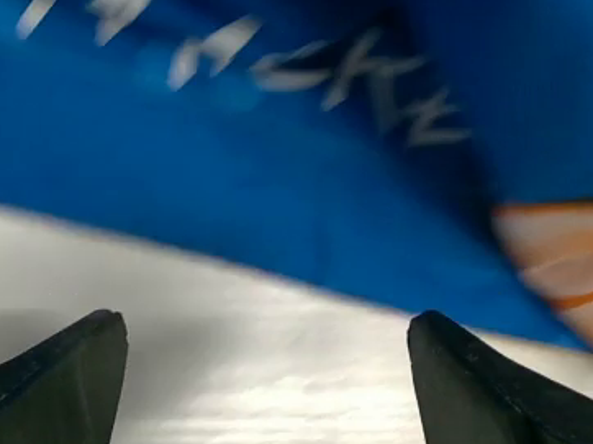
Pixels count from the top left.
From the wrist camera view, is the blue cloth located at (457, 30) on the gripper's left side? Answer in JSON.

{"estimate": false}

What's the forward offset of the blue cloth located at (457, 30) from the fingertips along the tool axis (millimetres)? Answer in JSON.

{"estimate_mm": 52}

